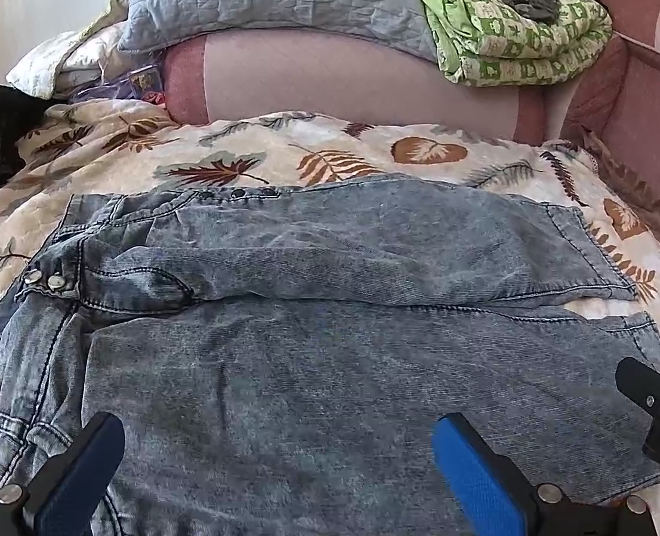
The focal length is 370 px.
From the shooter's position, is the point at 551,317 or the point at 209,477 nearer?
the point at 209,477

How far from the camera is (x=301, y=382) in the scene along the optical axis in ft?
0.70

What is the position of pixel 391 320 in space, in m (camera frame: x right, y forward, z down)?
(0.045, 0.262, 0.037)

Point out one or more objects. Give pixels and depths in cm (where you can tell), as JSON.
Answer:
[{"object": "folded green blanket", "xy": [517, 31]}, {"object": "leaf-print blanket", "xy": [338, 139], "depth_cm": 53.1}, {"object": "pink bolster", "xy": [338, 79], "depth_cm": 61.3}]

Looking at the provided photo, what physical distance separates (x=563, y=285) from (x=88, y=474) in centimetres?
38.1

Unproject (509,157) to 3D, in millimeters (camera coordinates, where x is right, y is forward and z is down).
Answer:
(321, 572, -200)

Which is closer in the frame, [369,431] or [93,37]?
[369,431]

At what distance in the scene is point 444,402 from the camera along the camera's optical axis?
0.697 feet

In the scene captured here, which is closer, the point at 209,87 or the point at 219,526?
the point at 219,526

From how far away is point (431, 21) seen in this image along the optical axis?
533 mm

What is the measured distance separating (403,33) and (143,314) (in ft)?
2.05

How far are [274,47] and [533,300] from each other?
1.940 feet

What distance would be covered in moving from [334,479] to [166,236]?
23.8 centimetres

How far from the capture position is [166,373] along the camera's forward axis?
0.20 meters

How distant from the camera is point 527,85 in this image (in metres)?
0.63

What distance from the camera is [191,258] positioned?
24.1 cm

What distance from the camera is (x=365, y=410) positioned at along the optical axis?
0.20 m

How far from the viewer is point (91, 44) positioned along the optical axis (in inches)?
20.64
